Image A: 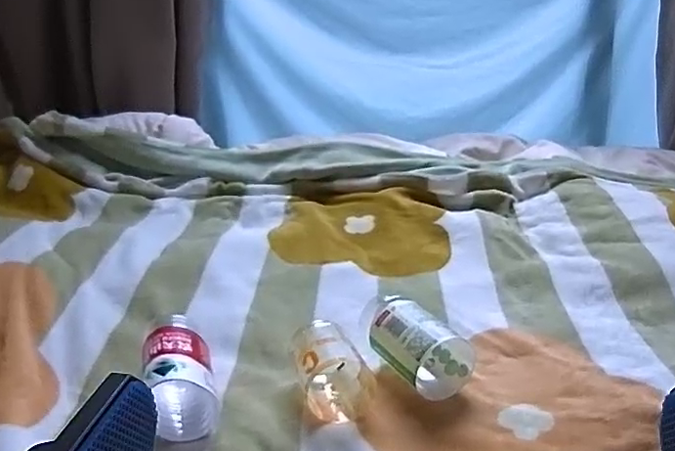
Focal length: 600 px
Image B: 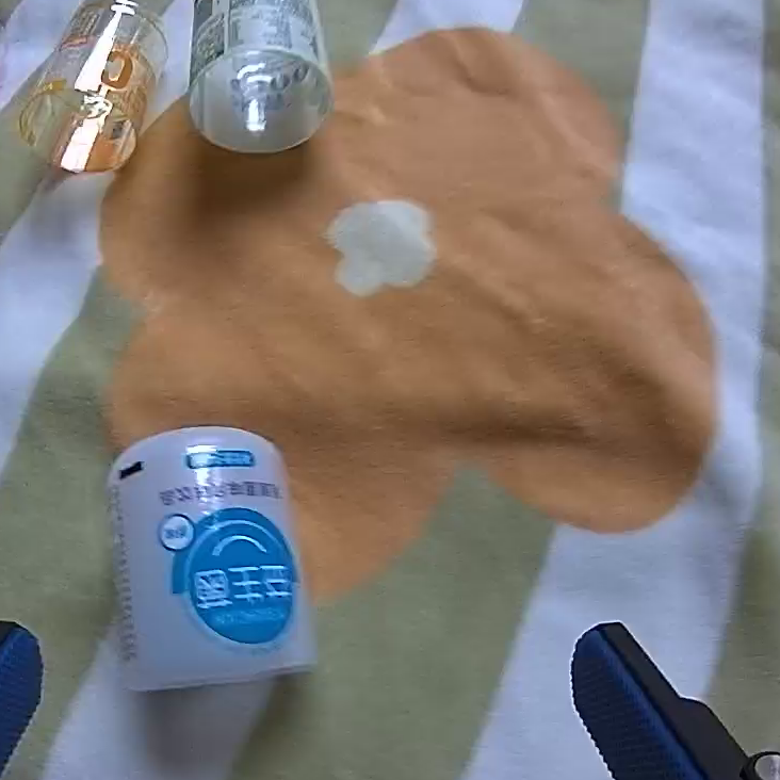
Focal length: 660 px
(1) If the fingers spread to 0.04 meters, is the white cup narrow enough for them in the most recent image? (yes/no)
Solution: no
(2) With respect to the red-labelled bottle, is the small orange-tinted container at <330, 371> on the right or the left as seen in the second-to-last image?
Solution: right
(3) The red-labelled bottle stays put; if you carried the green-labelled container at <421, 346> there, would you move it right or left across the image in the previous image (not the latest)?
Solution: left
